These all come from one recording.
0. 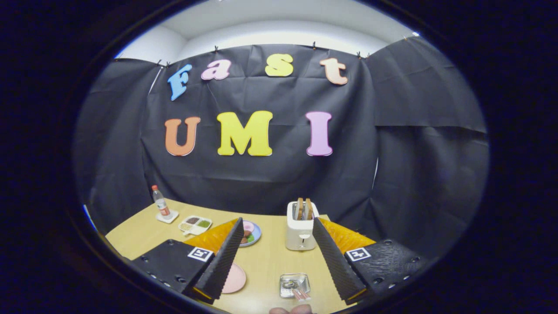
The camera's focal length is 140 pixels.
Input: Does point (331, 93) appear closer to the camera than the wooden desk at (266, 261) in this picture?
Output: Nope.
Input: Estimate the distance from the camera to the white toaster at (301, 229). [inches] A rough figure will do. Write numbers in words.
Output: Sixteen inches.
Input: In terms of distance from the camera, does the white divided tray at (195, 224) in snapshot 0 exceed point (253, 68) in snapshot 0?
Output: Nope.
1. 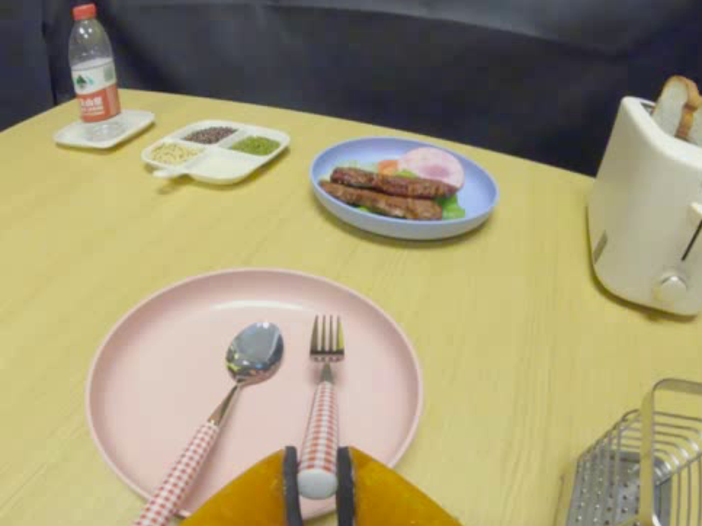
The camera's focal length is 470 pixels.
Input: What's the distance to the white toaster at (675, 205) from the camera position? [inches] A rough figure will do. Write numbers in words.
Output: Twelve inches.
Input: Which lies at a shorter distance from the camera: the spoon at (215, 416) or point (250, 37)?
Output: The spoon at (215, 416).
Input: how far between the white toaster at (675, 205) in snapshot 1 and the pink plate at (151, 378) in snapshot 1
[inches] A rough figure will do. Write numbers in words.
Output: Sixteen inches.
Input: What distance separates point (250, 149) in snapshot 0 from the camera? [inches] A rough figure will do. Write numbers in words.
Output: Thirty-two inches.
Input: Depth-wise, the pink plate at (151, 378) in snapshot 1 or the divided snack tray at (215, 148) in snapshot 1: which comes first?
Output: The pink plate.
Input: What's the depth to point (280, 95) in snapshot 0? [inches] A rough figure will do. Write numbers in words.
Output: Thirty inches.
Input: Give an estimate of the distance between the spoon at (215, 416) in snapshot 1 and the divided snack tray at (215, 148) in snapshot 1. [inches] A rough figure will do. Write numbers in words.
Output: Sixteen inches.
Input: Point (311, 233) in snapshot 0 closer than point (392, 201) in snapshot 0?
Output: Yep.
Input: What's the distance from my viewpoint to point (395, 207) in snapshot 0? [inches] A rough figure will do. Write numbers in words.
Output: Twenty-two inches.
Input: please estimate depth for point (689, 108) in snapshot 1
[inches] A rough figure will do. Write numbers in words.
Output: Thirteen inches.
